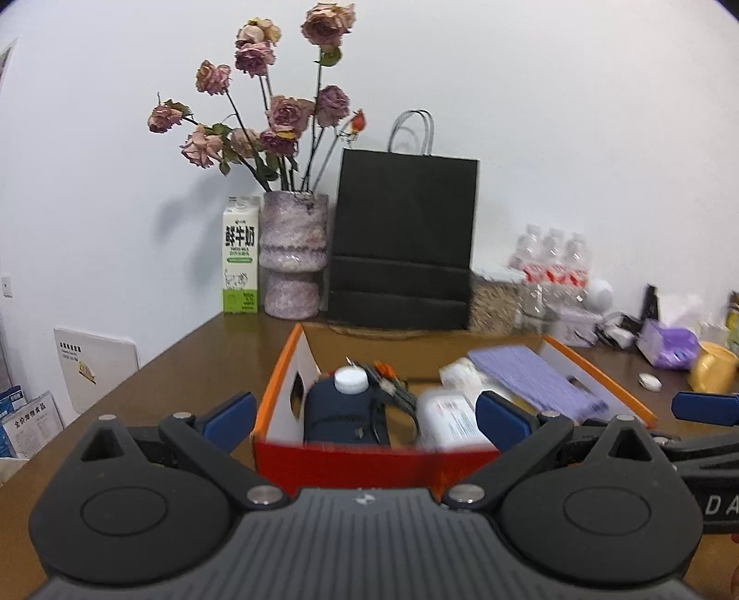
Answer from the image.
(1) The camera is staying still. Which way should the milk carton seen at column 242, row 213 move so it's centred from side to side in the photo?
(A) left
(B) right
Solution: B
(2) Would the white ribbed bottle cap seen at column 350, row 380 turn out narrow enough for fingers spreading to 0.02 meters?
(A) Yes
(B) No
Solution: B
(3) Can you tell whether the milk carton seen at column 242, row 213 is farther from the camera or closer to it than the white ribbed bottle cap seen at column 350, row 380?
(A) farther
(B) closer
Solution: A
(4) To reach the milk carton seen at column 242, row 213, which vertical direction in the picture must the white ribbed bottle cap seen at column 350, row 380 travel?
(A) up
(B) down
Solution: A
